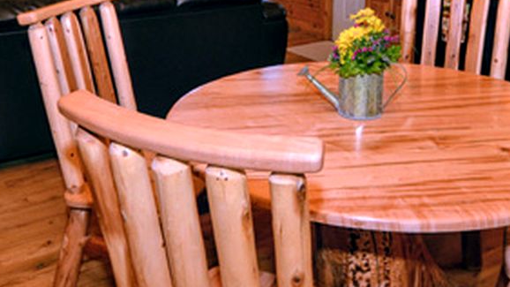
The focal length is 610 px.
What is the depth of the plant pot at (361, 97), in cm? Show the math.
Endpoints: (361, 74), (361, 120)
Real size ≈ 12.4 cm
Size in the image = 120 - 74 = 46 px
Depth = focal length · real size / size in the image = 610 · 12.4 / 46 = 164.4 cm
